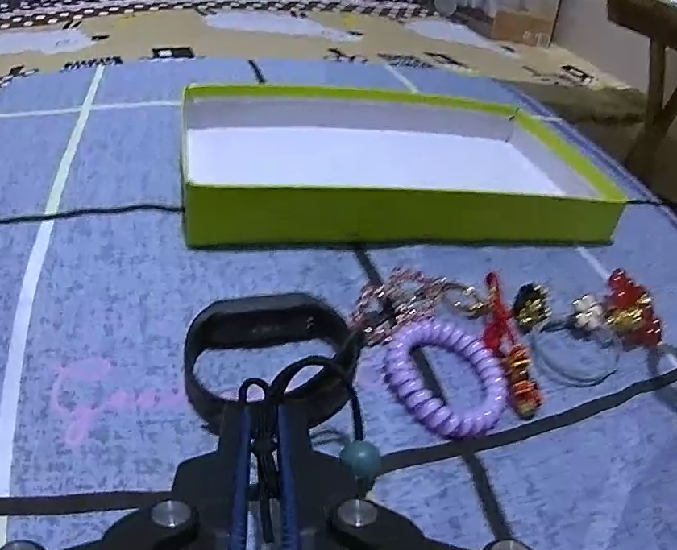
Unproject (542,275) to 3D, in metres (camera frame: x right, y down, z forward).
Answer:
(0.115, 0.000, 0.263)

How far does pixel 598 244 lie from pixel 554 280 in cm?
7.6

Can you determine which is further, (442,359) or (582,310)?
(582,310)

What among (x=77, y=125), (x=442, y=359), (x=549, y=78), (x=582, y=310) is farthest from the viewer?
(x=549, y=78)

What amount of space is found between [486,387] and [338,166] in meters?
0.18

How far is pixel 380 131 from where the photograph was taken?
14.78 inches

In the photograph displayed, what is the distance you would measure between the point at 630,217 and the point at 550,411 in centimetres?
24.5

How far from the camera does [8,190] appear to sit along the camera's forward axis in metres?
0.24

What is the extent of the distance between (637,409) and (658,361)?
4.7 cm

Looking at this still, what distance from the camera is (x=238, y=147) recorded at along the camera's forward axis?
318 millimetres

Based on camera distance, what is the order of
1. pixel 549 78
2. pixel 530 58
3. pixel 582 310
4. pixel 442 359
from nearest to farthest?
pixel 442 359 → pixel 582 310 → pixel 549 78 → pixel 530 58

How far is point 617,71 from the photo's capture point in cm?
124.3

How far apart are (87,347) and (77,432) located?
0.04 meters

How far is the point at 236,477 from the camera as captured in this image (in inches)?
3.33

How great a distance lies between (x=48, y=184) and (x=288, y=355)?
185 millimetres

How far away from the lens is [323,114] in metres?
0.36

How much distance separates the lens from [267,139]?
33.3 centimetres

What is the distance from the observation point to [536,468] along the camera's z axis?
163 mm

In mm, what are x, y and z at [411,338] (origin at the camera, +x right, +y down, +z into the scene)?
(29, 25, 196)

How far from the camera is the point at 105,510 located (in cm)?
12.3

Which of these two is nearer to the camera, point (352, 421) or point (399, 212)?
point (352, 421)

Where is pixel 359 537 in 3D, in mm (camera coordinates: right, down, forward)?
(4, 40, 68)

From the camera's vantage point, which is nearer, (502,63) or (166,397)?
(166,397)
